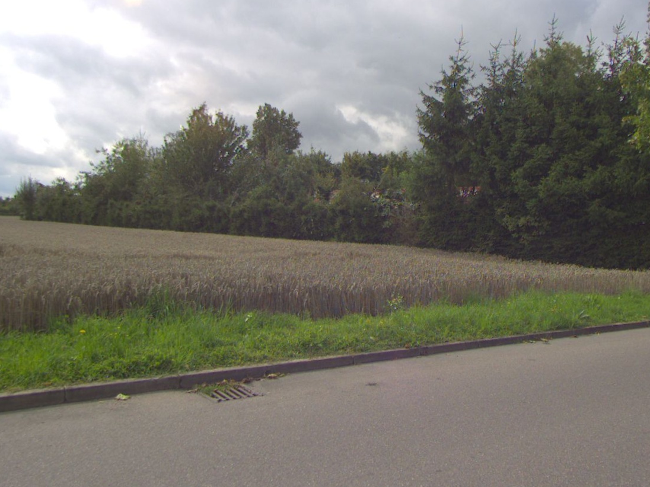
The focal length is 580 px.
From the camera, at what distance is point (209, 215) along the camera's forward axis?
4067cm

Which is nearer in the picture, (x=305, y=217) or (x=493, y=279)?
(x=493, y=279)

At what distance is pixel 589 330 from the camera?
872 centimetres

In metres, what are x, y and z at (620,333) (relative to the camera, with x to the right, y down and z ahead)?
(4.33, 1.27, 8.59)

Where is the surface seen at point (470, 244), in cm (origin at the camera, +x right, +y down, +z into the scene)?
(611, 6, 2461)

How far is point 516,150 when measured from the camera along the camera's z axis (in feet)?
75.4

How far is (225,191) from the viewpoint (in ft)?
151

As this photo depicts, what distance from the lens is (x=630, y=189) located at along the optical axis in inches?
771

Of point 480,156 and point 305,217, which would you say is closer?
point 480,156

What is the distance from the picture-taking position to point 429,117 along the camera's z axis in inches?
995

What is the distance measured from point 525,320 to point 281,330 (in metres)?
3.86

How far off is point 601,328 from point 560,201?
13022mm

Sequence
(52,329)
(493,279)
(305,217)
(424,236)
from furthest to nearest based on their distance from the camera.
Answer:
(305,217)
(424,236)
(493,279)
(52,329)

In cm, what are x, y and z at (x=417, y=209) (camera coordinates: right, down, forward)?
(440, -155, 2769)

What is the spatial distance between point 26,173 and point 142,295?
7859 cm

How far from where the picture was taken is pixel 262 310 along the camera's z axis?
7.65 meters

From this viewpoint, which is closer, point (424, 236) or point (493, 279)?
point (493, 279)

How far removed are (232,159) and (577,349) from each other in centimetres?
3756

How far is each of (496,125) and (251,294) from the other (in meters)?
17.9

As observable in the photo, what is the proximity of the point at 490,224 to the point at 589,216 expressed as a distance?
413 centimetres

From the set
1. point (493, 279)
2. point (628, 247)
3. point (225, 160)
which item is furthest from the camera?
point (225, 160)

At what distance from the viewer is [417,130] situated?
25.0 metres

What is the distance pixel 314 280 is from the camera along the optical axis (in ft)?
28.5
